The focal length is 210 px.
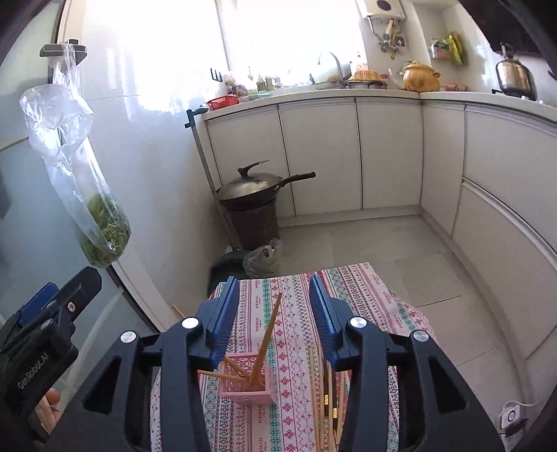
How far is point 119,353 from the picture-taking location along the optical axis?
53mm

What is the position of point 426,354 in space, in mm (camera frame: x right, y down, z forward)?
(55, 45, 53)

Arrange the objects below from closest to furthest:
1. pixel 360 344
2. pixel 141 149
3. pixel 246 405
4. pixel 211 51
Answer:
pixel 360 344 < pixel 246 405 < pixel 141 149 < pixel 211 51

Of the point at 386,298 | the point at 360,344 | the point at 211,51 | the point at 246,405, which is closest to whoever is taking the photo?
the point at 360,344

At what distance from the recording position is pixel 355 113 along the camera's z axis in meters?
0.93

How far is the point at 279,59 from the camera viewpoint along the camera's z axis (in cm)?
130.9

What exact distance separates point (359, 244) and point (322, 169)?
456mm

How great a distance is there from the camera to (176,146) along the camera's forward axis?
0.78m

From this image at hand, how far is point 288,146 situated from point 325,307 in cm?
109.0

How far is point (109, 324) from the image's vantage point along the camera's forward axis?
0.982ft

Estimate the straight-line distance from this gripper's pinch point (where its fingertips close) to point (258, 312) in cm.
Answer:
40.3

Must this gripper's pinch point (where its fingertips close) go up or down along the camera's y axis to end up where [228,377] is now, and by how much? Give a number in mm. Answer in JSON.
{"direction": "down", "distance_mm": 192}

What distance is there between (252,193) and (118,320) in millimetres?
700

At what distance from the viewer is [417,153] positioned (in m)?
0.97

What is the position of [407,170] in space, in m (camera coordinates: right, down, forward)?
(0.766, -0.342, 1.042)

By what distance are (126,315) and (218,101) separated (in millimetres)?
1158

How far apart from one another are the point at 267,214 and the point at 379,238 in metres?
0.63

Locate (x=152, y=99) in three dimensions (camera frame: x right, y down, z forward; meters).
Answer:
(-0.456, -0.484, 0.593)

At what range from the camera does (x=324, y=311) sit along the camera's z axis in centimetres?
8.9

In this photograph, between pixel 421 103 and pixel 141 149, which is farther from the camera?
pixel 421 103

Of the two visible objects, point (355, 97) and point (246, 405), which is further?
point (355, 97)

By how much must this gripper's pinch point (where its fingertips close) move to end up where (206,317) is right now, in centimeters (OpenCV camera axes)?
(-3.2, 0.3, -4.2)

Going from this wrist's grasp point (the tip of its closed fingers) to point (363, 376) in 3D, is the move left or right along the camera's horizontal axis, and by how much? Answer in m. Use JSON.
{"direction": "right", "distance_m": 0.026}

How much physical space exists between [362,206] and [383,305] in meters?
0.88

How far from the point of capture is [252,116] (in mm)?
1007

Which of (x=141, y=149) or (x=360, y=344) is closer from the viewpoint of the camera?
(x=360, y=344)

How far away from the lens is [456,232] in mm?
760
